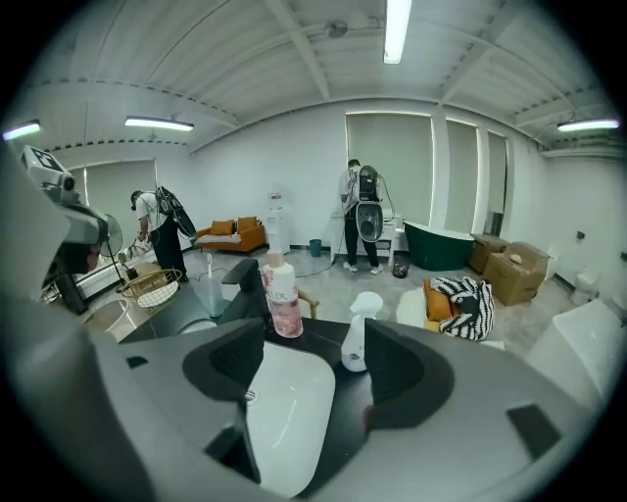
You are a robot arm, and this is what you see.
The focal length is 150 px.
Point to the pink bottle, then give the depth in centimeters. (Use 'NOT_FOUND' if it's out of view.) x=282, y=299, 28 cm
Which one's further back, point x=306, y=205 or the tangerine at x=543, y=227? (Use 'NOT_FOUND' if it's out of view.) NOT_FOUND
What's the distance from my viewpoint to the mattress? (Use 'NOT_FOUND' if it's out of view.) NOT_FOUND
